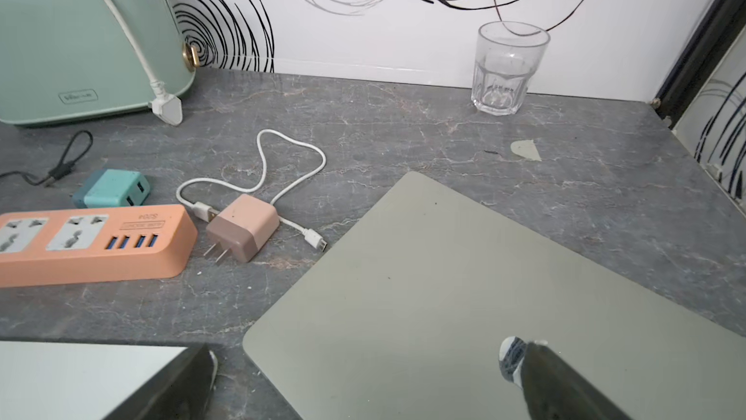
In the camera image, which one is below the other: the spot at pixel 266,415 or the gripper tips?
the spot at pixel 266,415

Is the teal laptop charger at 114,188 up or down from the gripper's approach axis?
down

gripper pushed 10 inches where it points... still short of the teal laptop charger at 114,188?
no

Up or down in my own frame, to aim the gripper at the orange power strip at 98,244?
down

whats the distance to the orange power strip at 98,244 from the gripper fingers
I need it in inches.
10.3 inches

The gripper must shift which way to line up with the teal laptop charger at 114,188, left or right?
left

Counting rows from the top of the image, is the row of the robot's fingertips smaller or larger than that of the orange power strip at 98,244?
larger

